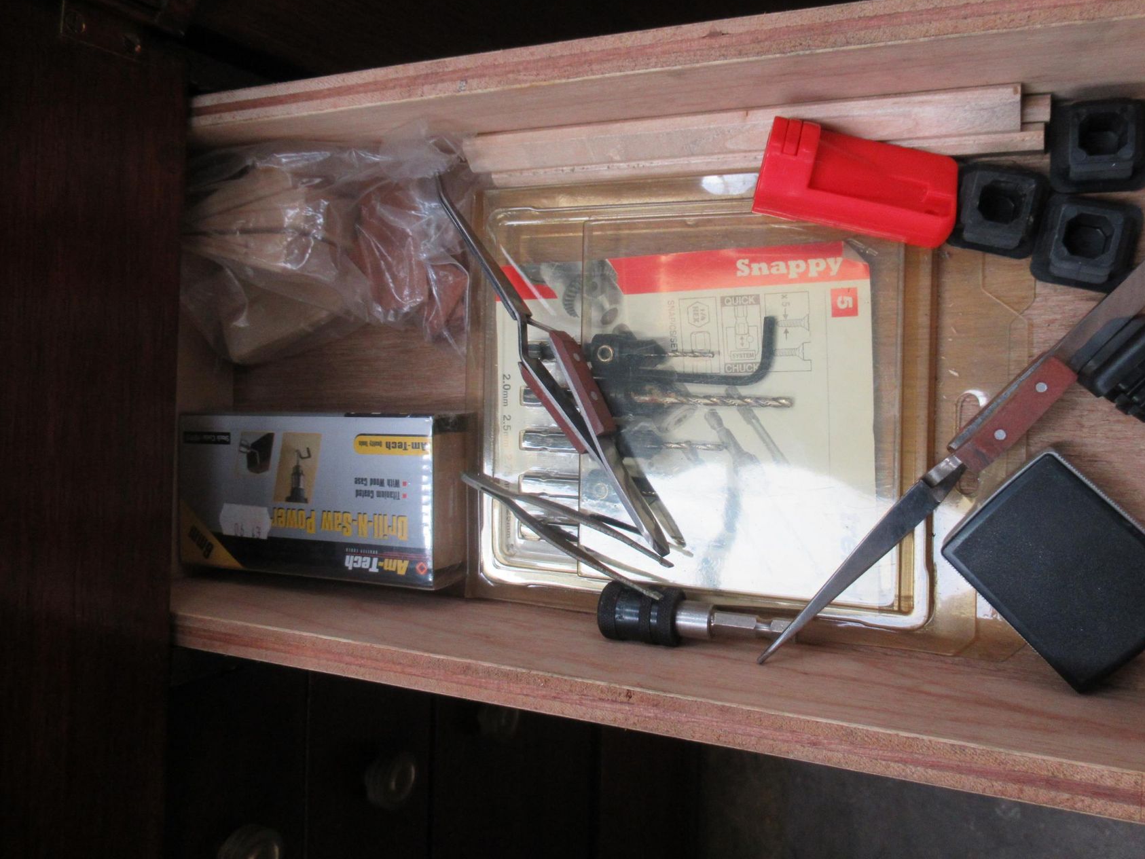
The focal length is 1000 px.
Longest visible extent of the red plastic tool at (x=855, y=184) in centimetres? around 7.2 centimetres
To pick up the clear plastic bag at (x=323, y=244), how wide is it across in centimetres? I'd say 9.2 centimetres.
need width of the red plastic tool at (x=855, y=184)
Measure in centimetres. That'd be about 3.4 centimetres.
